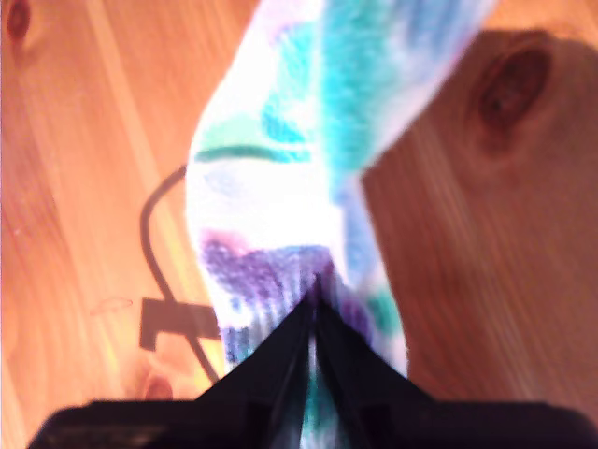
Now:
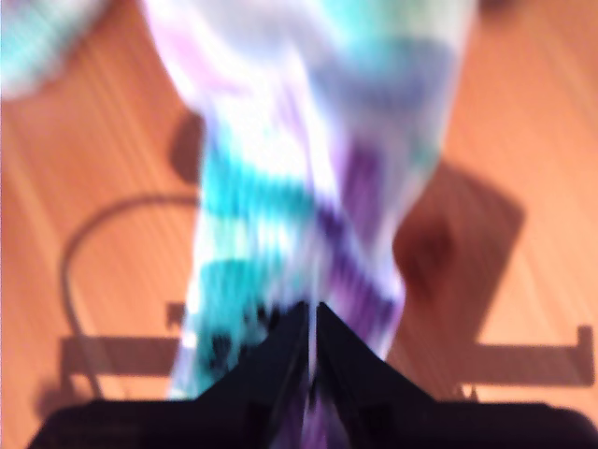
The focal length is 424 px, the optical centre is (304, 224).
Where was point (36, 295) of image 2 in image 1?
[103, 116]
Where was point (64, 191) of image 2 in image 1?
[131, 13]
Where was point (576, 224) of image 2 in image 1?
out of view
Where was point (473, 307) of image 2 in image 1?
[559, 161]
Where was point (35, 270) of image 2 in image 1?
[103, 93]
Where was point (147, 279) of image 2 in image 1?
[199, 107]
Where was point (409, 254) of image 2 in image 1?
[488, 93]
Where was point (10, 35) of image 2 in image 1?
out of view
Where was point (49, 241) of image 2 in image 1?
[115, 65]
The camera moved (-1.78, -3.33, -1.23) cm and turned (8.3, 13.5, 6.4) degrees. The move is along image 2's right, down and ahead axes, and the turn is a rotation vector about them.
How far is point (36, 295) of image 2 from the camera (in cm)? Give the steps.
Match in image 1: (103, 116)
Lens distortion: small
Corrected for the turn = (103, 116) rotated by (-8.3, -13.5, -6.4) degrees = (-40, 200)
Disparity in y = 200 - 295 = -95 px
Pixels from centre = 200 - 224 = -24 px
Depth = (focal length * move down - pixels from centre * move ahead) / disparity = (424 * (-3.33) - (-24) * (-1.23)) / (-95) = (-1411.92 - 29.52) / (-95) = -1441.44 / (-95) = 15.2 cm
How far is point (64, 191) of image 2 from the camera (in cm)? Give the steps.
Match in image 1: (131, 13)
Lens distortion: small
Corrected for the turn = (131, 13) rotated by (-8.3, -13.5, -6.4) degrees = (-7, 89)
Disparity in y = 89 - 191 = -102 px
Pixels from centre = 89 - 224 = -135 px
Depth = (focal length * move down - pixels from centre * move ahead) / disparity = (424 * (-3.33) - (-135) * (-1.23)) / (-102) = (-1411.92 - 166.05) / (-102) = -1577.97 / (-102) = 15.5 cm
